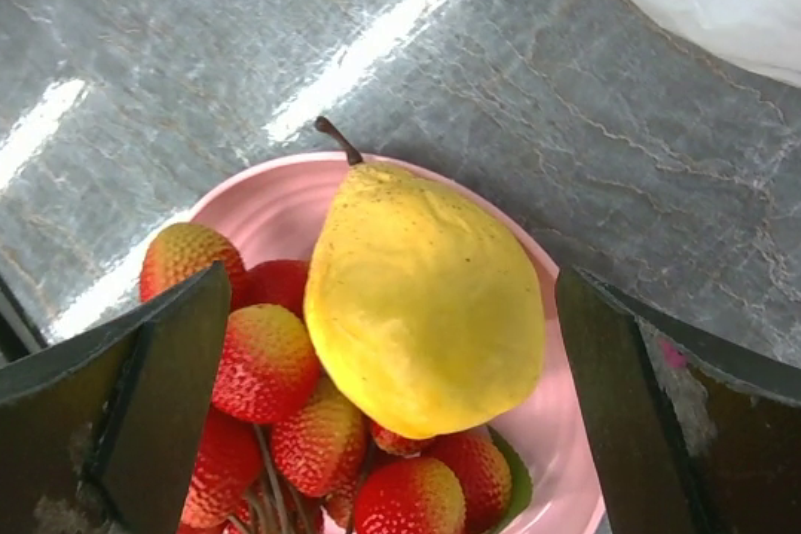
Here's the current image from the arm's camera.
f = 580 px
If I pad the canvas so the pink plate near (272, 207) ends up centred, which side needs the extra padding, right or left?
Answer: left
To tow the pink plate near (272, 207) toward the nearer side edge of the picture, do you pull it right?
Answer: no
